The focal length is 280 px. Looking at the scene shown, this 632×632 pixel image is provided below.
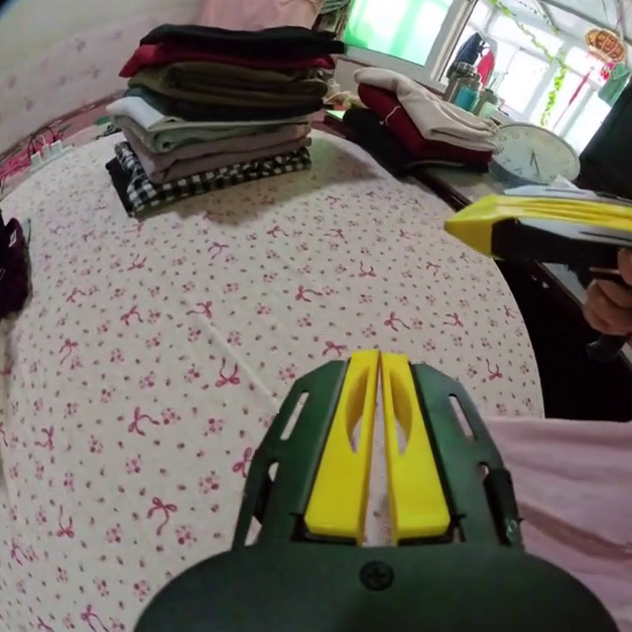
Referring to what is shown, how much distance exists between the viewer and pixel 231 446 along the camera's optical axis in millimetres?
246

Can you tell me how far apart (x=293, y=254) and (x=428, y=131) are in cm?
42.4

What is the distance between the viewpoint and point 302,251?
1.393 feet

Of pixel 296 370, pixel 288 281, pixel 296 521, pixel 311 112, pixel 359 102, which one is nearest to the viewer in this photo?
pixel 296 521

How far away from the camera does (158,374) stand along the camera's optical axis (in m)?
0.285

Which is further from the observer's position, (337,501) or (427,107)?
(427,107)

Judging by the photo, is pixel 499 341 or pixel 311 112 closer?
pixel 499 341

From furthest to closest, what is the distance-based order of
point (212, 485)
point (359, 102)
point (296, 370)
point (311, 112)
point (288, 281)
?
point (359, 102) → point (311, 112) → point (288, 281) → point (296, 370) → point (212, 485)

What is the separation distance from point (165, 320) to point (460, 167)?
2.587ft

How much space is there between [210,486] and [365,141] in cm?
82.2

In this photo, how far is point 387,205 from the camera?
21.72 inches

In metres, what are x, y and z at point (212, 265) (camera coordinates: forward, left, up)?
(0.388, 0.144, 0.071)

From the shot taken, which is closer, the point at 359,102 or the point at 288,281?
the point at 288,281

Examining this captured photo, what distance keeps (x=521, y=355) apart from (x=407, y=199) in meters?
0.410

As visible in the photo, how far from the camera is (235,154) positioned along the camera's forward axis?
1.615 ft

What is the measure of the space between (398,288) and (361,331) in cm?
10.4

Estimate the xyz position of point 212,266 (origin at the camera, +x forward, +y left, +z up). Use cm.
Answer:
(38.7, 14.4, 7.0)

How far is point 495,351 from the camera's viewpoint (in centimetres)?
35.4

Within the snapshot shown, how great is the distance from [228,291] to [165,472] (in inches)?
8.68

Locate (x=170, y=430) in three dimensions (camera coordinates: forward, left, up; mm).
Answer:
(249, 146, -104)

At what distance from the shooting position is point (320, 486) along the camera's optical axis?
66 millimetres

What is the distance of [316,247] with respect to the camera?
1.424 feet

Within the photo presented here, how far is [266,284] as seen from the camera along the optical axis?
1.234 ft
